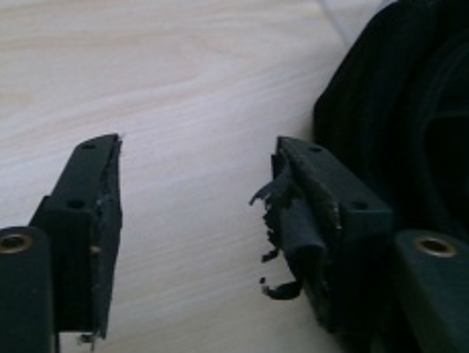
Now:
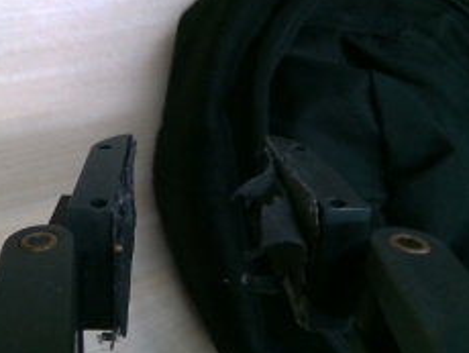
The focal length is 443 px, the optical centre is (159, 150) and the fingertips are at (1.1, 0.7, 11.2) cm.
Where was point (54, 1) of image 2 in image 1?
[195, 113]
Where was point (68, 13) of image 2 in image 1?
[208, 121]
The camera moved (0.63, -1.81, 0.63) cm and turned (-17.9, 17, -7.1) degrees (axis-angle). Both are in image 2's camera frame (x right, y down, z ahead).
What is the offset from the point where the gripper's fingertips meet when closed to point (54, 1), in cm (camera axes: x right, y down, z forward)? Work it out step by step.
Match in image 1: (195, 113)
Lens distortion: small
With the camera's turn undone = (195, 113) rotated by (17.9, -17, 7.1) degrees = (73, -41)
Disparity in y = -41 - 1 = -42 px
Pixels from centre = -41 - 150 = -191 px
Depth = (focal length * move down - pixels from centre * move ahead) / disparity = (443 * (-1.81) - (-191) * 0.63) / (-42) = (-801.83 - (-120.33)) / (-42) = -681.5 / (-42) = 16.2 cm
Right of the camera = (x - centre x) * depth / focal length = (54 - 159) * 16.2 / 443 = -3.8 cm
Down from the camera = (y - centre y) * depth / focal length = (1 - 150) * 16.2 / 443 = -5.4 cm
From the fingertips = (right, down, depth) - fingertips = (-3.8, -5.4, 16.2) - (1.1, 0.7, 11.2) = (-4.9, -6.1, 5.0) cm
Would the fingertips close on that exact spot? no
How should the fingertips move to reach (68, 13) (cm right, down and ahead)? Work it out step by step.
Match in image 1: (208, 121)
Lens distortion: small
With the camera's turn undone = (208, 121) rotated by (17.9, -17, 7.1) degrees = (86, -29)
Disparity in y = -29 - 13 = -42 px
Pixels from centre = -29 - 150 = -179 px
Depth = (focal length * move down - pixels from centre * move ahead) / disparity = (443 * (-1.81) - (-179) * 0.63) / (-42) = (-801.83 - (-112.77)) / (-42) = -689.06 / (-42) = 16.4 cm
Right of the camera = (x - centre x) * depth / focal length = (68 - 159) * 16.4 / 443 = -3.4 cm
Down from the camera = (y - centre y) * depth / focal length = (13 - 150) * 16.4 / 443 = -5.1 cm
From the fingertips = (right, down, depth) - fingertips = (-3.4, -5.1, 16.4) - (1.1, 0.7, 11.2) = (-4.5, -5.8, 5.2) cm
Would the fingertips close on that exact spot? no
